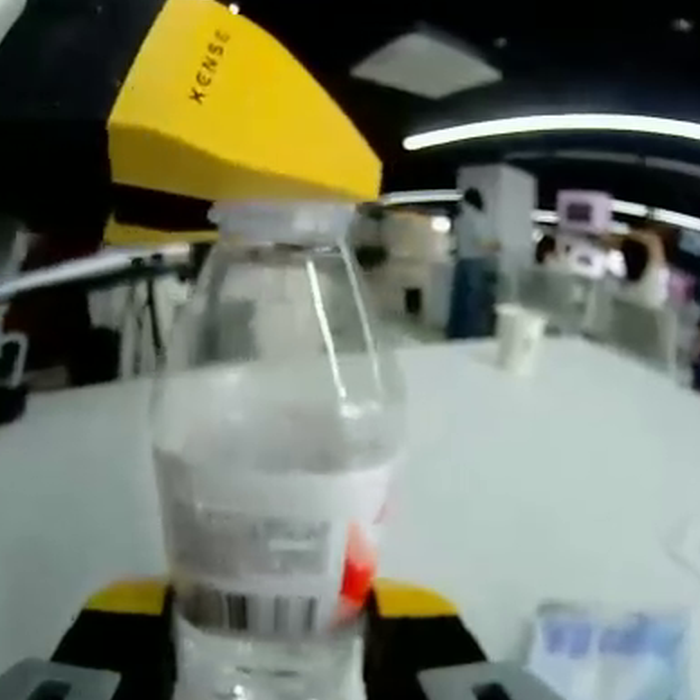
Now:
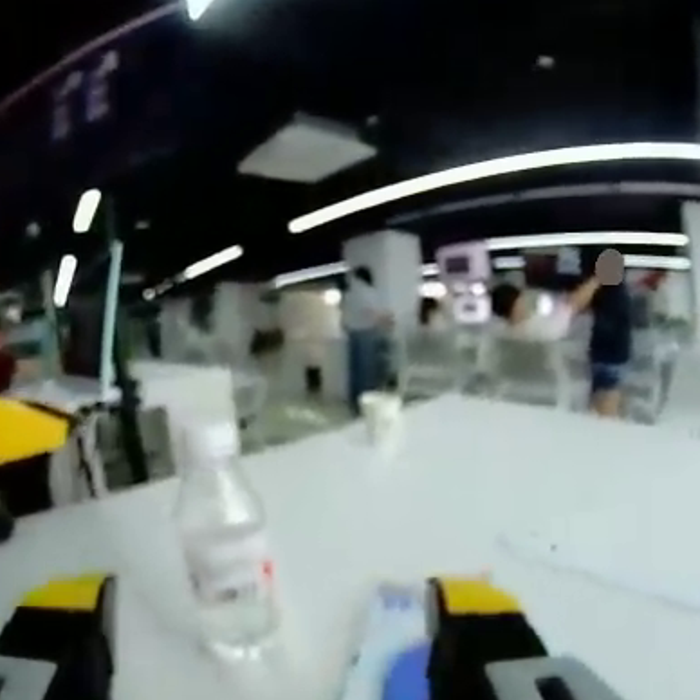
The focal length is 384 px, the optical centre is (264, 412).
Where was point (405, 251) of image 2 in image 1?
[521, 189]
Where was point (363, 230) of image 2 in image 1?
[480, 160]
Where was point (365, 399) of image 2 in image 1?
[503, 310]
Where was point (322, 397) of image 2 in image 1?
[420, 321]
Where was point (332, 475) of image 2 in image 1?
[459, 394]
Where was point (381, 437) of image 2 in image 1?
[518, 359]
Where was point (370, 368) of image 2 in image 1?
[476, 299]
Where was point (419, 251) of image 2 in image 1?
[536, 194]
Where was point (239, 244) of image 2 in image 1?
hidden
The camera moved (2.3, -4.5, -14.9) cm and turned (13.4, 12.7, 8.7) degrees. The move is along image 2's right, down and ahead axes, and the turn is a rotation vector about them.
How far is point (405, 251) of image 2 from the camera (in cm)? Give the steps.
Match in image 1: (521, 189)
Lens distortion: too large to triangulate
Estimated depth ≈ 527.3 cm
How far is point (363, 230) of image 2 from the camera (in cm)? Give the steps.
Match in image 1: (480, 160)
Lens distortion: too large to triangulate
Estimated depth ≈ 540.3 cm
